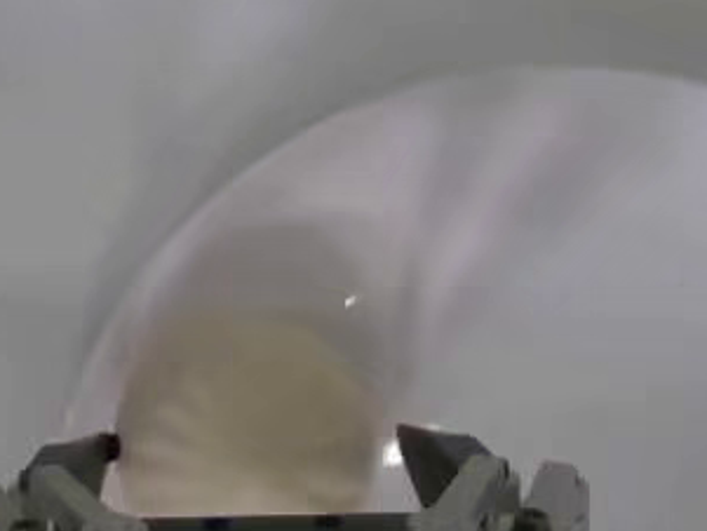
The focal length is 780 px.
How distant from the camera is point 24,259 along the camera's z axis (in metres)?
0.26

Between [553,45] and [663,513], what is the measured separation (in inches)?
6.21

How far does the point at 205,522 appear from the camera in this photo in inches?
6.27

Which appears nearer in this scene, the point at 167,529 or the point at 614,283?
the point at 167,529

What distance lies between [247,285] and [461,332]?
7.2 centimetres

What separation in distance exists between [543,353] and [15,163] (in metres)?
0.19

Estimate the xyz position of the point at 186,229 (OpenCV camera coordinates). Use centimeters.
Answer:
(-5.3, -1.1, 23.8)

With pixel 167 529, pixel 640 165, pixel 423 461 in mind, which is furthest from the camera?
pixel 640 165

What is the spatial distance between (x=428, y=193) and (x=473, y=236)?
0.02 metres

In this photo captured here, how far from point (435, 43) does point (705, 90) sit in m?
0.08

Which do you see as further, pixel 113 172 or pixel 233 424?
pixel 113 172

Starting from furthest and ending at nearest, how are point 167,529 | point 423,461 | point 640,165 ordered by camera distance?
1. point 640,165
2. point 423,461
3. point 167,529

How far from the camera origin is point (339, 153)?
24.5 centimetres

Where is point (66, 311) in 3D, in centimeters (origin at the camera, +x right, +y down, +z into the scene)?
(-10.1, 1.6, 26.2)

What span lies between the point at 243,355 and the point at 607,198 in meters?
0.12

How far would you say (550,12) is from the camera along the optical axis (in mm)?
276

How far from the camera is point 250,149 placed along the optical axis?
0.882 ft

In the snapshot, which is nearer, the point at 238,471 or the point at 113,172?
the point at 238,471

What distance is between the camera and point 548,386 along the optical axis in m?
0.26

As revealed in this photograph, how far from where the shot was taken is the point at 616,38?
27.7 centimetres

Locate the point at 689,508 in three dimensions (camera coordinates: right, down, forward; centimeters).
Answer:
(10.6, 7.8, 26.4)

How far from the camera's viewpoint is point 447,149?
25.0 cm

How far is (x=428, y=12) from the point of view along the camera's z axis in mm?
274
